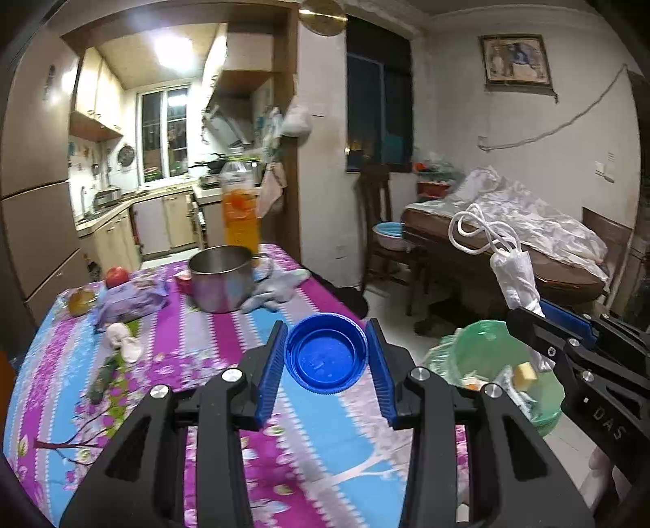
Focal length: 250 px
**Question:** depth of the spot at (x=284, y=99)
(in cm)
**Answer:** Maybe 122.8 cm.

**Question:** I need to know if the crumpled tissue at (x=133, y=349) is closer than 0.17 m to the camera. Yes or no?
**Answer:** No

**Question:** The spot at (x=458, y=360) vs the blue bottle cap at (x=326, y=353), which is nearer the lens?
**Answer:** The blue bottle cap at (x=326, y=353) is nearer the lens.

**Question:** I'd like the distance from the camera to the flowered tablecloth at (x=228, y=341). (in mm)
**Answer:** Its depth is about 371 mm.

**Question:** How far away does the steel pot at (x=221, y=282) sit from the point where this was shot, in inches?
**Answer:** Depth: 16.3 in.

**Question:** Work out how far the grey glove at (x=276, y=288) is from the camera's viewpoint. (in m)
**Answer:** Roughly 0.458 m from the viewpoint.

